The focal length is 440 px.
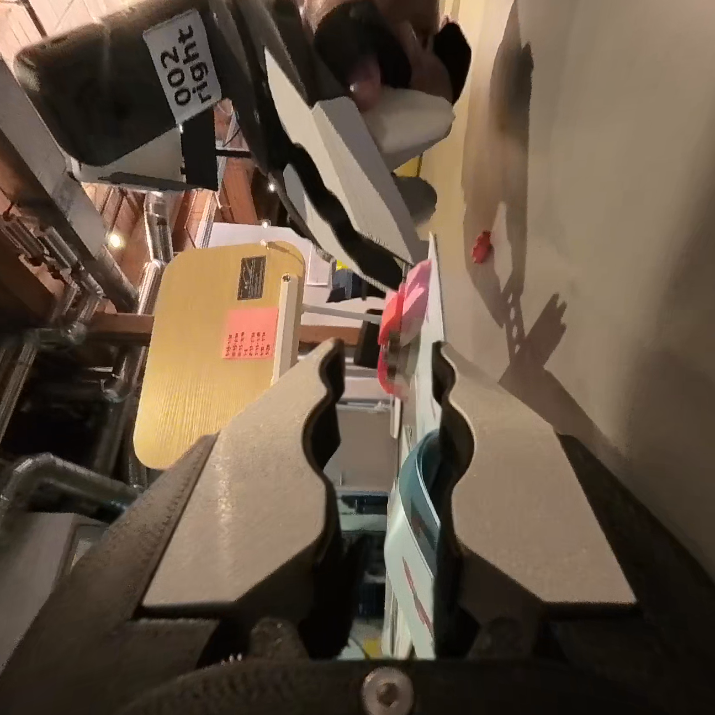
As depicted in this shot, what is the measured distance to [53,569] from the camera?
2.61m

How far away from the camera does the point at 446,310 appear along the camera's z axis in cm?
29.6

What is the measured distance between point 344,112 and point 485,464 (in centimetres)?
13.6

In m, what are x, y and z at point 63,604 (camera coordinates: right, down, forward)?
(-0.041, 0.035, 0.064)

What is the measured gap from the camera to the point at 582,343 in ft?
0.36

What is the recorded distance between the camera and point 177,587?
65mm

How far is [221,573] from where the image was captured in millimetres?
67

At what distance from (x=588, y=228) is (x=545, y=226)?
0.03m

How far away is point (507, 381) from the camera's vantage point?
163 millimetres

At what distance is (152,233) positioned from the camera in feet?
15.02

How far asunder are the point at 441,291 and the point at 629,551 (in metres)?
0.27

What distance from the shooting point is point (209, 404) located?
640mm

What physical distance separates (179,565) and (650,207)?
10.8 cm

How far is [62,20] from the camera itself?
4006 millimetres

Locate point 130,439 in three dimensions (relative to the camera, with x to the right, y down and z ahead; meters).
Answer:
(-1.866, 0.717, 3.858)

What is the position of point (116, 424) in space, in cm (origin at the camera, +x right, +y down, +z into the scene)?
(-188.2, 56.6, 369.6)
